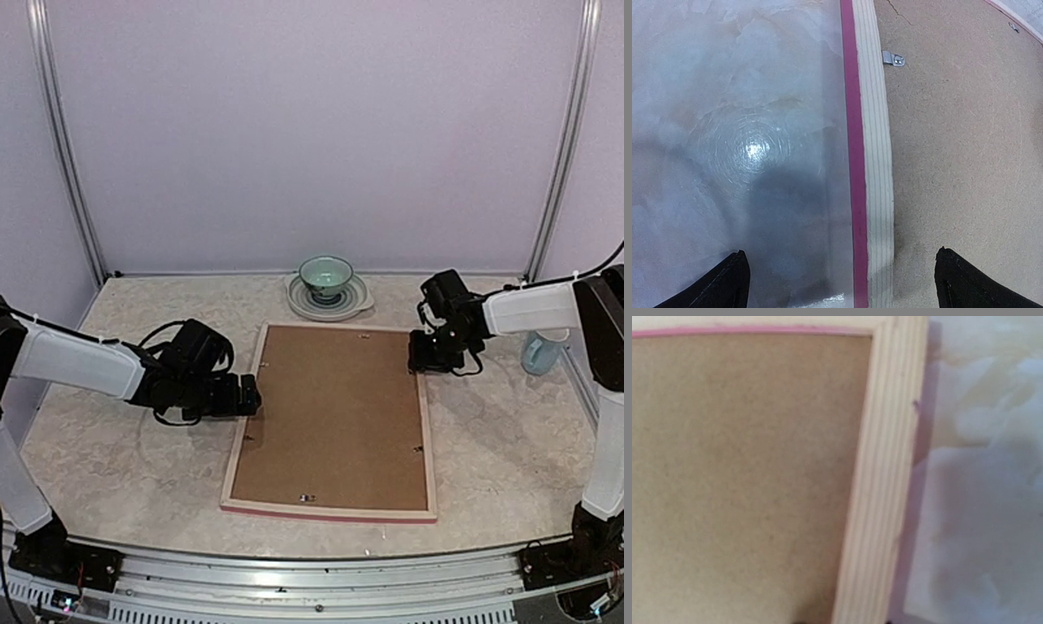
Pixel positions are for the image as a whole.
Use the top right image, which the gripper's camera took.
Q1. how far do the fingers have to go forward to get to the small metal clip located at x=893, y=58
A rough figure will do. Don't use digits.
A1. Seventy millimetres

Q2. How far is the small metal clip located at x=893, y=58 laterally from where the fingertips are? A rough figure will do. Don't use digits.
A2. Thirty-one millimetres to the right

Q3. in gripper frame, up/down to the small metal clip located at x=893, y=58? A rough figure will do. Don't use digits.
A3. Eighty-four millimetres up

